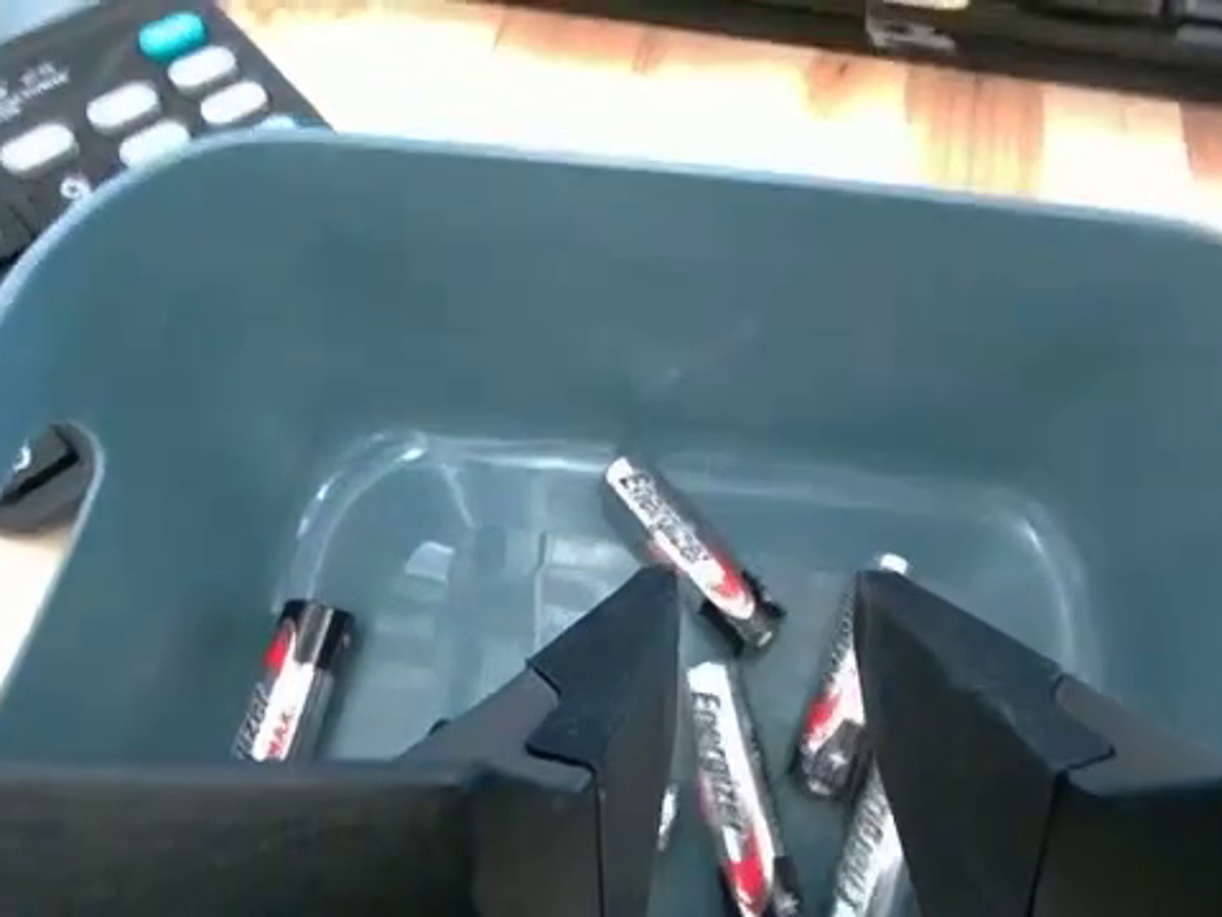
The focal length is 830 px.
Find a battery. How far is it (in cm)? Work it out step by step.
Pixel: (278, 729)
Edge pixels: (262, 674), (330, 697)
Apparent size = sqrt((330 - 262)**2 + (697 - 674)**2) = 72 px
Actual size ~ 1.3 cm
Depth = focal length * actual size / apparent size = 830 * 1.3 / 72 = 15.0 cm
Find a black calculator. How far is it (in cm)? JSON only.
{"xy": [82, 100], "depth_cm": 19.5}
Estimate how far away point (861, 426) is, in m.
0.181
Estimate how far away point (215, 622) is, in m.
0.153
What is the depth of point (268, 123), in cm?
19.8
